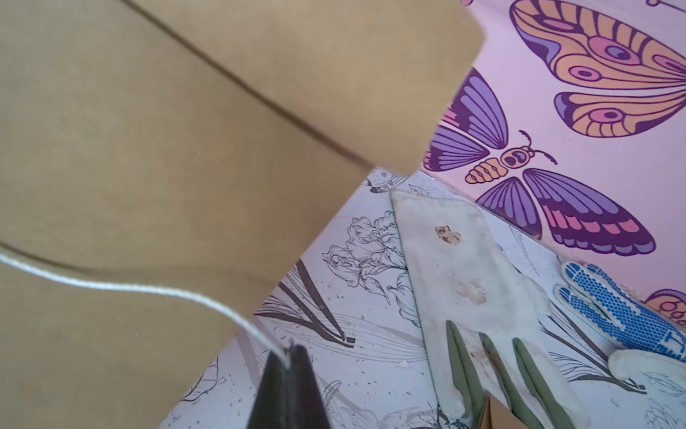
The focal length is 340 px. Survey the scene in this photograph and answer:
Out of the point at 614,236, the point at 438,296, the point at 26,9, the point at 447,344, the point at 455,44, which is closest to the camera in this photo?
the point at 26,9

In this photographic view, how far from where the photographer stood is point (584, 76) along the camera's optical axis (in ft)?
1.368

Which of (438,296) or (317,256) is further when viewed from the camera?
(438,296)

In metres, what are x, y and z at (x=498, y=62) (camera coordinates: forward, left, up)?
(0.434, -0.185, 0.176)

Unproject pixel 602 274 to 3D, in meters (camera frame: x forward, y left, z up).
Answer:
(0.526, -0.336, -0.068)

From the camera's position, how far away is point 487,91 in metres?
0.459

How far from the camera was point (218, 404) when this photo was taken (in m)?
0.275

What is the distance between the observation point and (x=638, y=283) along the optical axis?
0.552 metres

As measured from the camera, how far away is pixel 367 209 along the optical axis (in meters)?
0.449

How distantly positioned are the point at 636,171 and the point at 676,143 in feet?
0.142

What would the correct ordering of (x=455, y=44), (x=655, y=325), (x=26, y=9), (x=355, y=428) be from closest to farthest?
1. (x=26, y=9)
2. (x=455, y=44)
3. (x=355, y=428)
4. (x=655, y=325)

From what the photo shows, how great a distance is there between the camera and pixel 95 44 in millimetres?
57

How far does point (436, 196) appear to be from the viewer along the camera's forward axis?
0.508 m

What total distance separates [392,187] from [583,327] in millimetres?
265

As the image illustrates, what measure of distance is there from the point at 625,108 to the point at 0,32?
1.753ft

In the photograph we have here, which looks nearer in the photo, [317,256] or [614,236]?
[317,256]

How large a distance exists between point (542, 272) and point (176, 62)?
530 mm

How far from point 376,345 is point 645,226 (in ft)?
1.273

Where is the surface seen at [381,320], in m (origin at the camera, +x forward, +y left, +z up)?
(0.373, -0.036, -0.099)

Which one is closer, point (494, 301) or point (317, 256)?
point (317, 256)

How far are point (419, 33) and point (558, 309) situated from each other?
48.3 cm

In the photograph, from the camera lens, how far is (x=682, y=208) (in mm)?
473

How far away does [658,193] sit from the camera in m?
0.470
